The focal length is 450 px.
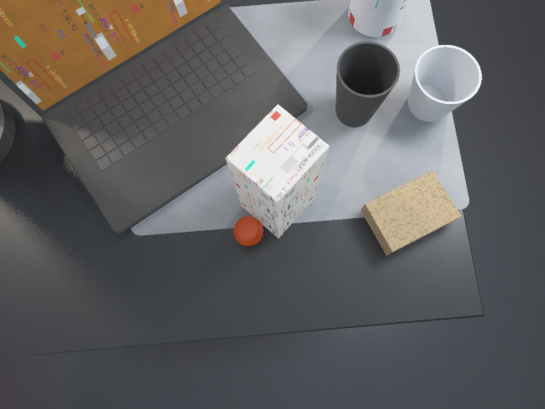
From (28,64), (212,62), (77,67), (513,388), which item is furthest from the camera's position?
(513,388)

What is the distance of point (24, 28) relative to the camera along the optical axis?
0.535 meters

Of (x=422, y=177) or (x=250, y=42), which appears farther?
(x=250, y=42)

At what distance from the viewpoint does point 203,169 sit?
62.7 centimetres

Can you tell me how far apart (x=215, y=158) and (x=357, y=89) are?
22.8cm

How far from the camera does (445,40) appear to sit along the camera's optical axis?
68.06 inches

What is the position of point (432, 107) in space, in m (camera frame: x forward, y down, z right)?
(0.597, -0.129, 0.212)

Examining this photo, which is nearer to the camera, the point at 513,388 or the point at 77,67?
the point at 77,67

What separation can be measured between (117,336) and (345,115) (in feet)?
1.391

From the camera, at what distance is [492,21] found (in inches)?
68.73

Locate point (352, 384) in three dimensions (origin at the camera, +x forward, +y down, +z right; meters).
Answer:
(1.422, 0.571, 0.252)

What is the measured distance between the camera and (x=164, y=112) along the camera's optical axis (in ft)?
2.129

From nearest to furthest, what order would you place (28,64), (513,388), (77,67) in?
1. (28,64)
2. (77,67)
3. (513,388)

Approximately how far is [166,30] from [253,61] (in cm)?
13.6

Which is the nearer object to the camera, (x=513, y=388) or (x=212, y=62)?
(x=212, y=62)

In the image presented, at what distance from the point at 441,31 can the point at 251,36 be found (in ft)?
4.357

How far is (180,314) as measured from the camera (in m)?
0.590

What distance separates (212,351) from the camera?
1455 millimetres

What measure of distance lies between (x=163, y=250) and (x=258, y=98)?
255mm

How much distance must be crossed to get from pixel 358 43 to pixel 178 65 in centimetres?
27.1

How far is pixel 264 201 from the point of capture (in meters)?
0.471

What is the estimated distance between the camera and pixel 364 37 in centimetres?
68.9

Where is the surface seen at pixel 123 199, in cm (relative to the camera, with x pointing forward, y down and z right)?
(61.8, -0.6, -20.6)
